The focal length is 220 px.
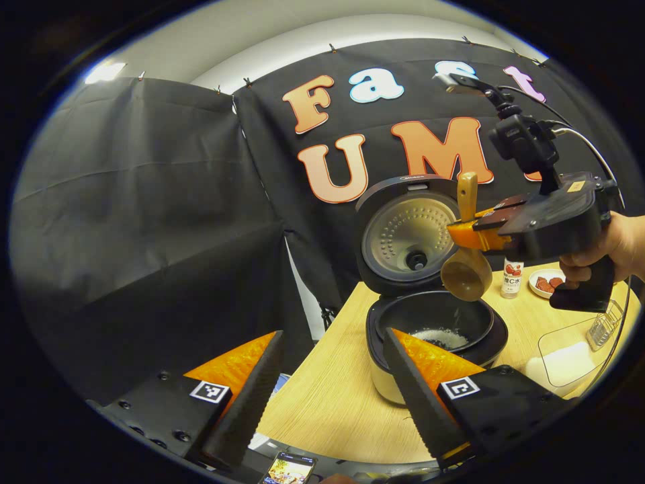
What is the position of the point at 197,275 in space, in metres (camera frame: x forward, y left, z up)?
(0.657, 0.439, -0.131)

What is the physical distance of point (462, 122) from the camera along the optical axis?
56.2 cm

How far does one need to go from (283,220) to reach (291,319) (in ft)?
2.00

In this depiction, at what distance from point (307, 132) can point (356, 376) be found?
105.6cm

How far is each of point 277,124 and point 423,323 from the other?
1.13 metres

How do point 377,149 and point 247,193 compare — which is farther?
point 247,193

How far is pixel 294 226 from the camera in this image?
110.2 centimetres

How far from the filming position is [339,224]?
100.4 centimetres

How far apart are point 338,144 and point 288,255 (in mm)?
693

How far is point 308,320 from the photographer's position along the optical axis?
4.274 ft

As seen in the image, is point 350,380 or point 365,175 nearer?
point 350,380

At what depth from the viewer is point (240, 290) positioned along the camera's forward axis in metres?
0.82

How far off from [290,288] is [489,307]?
98.9cm

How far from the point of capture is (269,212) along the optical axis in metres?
1.07

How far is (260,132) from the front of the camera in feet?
3.16

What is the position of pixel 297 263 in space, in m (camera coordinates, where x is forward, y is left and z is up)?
(1.175, 0.140, -0.133)

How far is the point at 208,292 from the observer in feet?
2.24

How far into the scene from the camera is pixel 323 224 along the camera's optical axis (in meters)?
1.06

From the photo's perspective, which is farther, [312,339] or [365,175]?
[312,339]

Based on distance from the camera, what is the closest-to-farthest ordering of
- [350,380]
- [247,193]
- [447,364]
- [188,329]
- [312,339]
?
[447,364] → [350,380] → [188,329] → [247,193] → [312,339]

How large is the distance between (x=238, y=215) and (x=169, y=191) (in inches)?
13.41

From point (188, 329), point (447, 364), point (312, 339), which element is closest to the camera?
point (447, 364)

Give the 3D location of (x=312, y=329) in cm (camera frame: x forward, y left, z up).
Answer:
(132.5, 6.7, -65.8)
